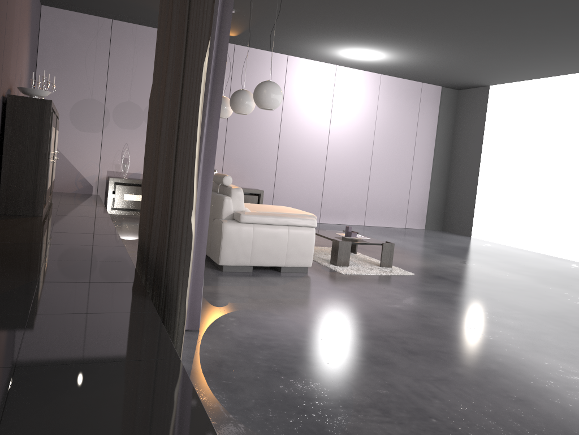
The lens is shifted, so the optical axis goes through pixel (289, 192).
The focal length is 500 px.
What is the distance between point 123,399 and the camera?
4.56 feet

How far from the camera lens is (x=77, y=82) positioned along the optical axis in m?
7.71

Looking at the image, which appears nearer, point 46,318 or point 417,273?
point 46,318

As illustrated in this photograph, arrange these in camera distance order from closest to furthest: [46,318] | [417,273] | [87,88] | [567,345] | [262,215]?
[46,318], [567,345], [262,215], [417,273], [87,88]

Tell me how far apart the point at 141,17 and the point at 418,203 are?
6.37 m

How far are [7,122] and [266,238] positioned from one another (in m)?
2.54

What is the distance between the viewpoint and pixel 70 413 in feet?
4.23

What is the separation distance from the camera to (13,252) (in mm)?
3053

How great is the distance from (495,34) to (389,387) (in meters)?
5.58

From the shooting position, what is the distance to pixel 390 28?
22.1 ft

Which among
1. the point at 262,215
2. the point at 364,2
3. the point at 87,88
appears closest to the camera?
the point at 262,215

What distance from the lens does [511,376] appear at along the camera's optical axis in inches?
106

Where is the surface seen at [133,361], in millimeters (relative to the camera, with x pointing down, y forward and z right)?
(555, 1647, -514)

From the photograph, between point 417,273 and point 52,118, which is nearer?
point 52,118

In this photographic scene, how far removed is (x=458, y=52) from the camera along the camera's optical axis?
7.65m

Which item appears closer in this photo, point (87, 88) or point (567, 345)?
point (567, 345)

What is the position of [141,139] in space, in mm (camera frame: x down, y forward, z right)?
(-863, 8155, -2408)

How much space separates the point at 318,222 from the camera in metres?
9.55

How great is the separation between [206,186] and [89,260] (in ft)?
3.02

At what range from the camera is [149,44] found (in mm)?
8077

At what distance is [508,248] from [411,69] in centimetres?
360

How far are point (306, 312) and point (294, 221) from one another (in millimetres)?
1329

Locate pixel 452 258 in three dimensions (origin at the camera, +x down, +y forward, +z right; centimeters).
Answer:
(89, 679, 221)
